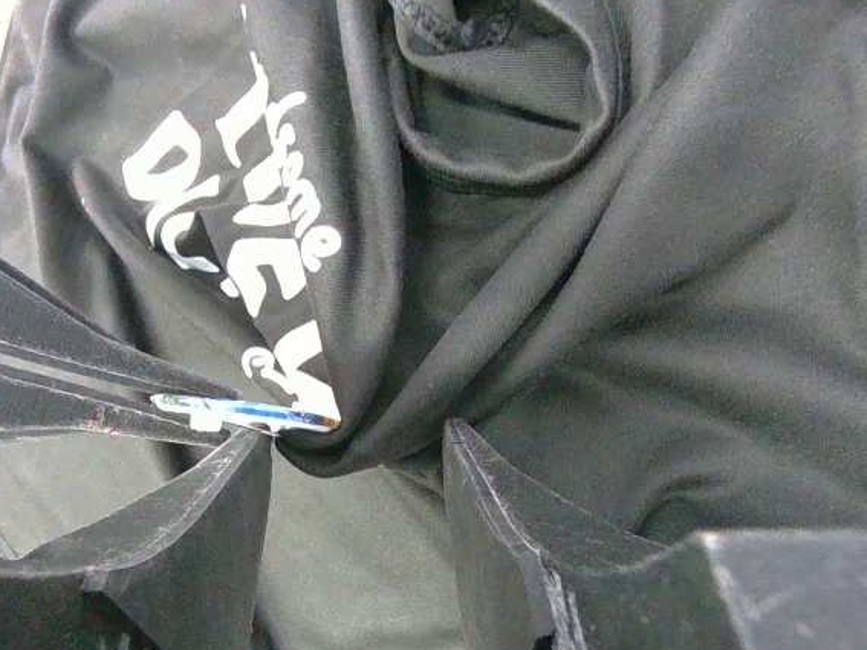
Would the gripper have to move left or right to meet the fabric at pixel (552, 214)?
Right
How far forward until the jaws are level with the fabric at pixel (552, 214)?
2.8 cm
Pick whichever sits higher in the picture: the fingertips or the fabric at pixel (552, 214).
The fabric at pixel (552, 214)
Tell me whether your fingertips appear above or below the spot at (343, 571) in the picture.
Above
